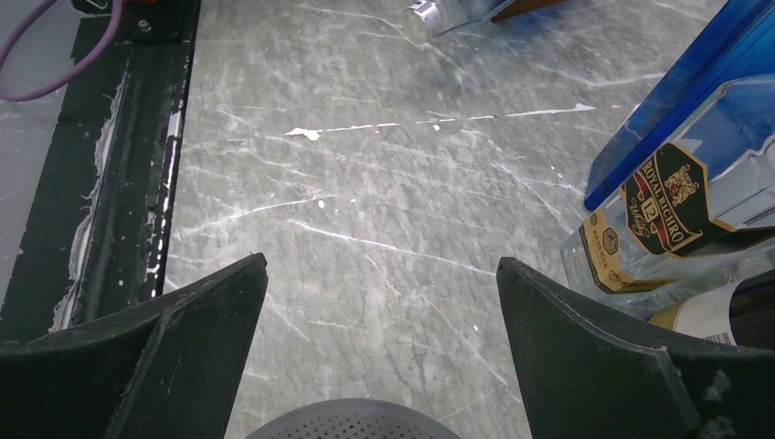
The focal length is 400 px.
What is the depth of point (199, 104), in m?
0.41
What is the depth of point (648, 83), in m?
0.45
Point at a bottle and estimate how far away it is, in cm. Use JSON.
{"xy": [684, 219], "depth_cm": 20.6}
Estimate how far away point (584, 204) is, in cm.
37.3
